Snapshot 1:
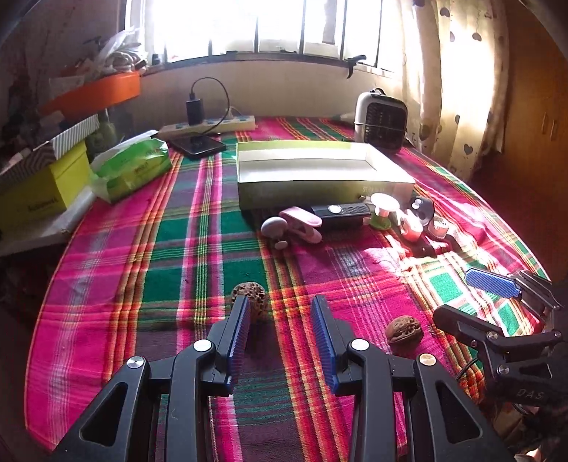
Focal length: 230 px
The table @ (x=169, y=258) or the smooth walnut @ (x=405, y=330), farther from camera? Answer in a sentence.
The table lies farther out.
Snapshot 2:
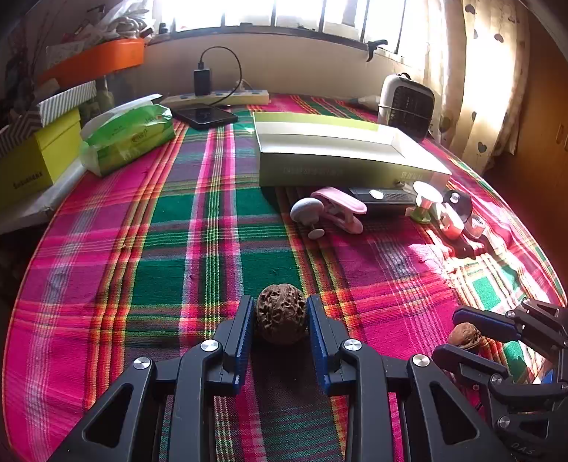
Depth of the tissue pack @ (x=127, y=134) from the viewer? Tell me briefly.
228 millimetres from the camera.
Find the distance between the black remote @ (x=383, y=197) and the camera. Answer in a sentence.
It's about 188 millimetres away.
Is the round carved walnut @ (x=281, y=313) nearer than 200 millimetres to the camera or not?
Yes.
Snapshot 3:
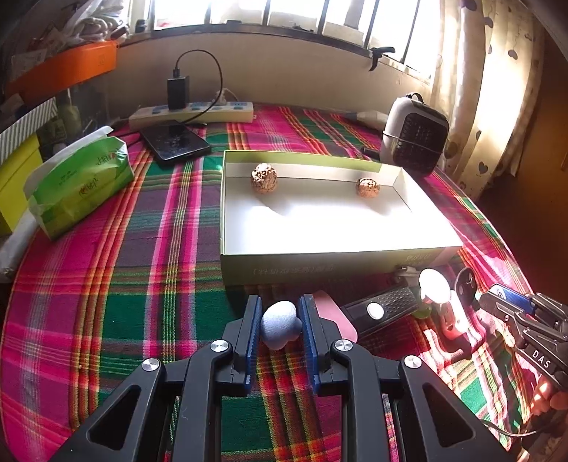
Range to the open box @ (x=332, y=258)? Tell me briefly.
Close to 158 millimetres.
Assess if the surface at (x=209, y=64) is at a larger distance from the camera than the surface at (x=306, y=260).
Yes.
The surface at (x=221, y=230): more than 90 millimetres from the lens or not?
Yes.
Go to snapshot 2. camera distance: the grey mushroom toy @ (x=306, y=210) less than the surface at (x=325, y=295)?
No.
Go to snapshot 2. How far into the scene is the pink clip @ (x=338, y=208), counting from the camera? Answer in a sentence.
The pink clip @ (x=338, y=208) sits about 177 millimetres away.
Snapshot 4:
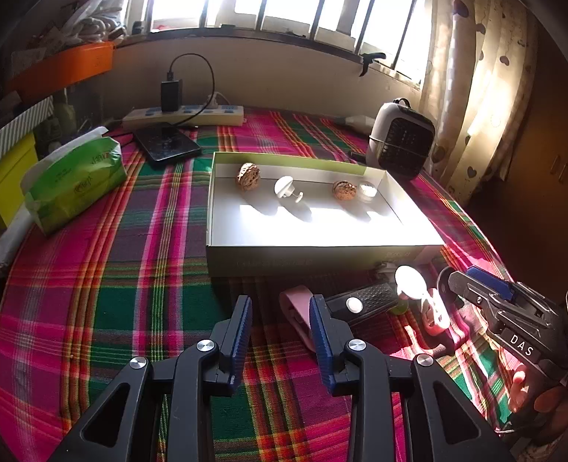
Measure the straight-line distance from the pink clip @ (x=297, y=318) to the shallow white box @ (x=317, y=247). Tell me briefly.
Around 52 millimetres, point to point.
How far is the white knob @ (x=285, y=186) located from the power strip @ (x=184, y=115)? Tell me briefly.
Somewhere around 292 millimetres.
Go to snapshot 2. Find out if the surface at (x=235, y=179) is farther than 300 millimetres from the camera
No.
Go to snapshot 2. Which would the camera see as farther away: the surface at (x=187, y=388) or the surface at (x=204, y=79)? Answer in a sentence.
The surface at (x=204, y=79), it's more distant.
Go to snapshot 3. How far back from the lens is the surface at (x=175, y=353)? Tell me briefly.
Depth: 120 millimetres.
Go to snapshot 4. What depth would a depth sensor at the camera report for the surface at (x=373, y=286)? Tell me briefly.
Somewhere near 168 millimetres.
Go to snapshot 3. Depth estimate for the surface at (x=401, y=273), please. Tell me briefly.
Depth: 185 millimetres.
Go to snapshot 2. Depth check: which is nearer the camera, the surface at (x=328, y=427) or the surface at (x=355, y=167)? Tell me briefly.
The surface at (x=328, y=427), by the look of it.
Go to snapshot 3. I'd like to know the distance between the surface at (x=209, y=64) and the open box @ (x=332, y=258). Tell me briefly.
Approximately 540 millimetres.
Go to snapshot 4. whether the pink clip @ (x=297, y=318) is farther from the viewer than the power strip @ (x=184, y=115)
No.
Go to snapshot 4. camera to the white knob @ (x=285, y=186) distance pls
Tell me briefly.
242 millimetres, roughly.
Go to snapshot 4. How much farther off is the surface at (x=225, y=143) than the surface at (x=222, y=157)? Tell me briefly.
About 94 millimetres.
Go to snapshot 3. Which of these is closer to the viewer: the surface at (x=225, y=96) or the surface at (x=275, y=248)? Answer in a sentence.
The surface at (x=275, y=248) sits closer.
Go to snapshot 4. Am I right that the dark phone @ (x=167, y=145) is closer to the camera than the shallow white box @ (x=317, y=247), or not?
No.
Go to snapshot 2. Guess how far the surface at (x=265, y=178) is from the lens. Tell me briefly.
Estimated at 209 millimetres.
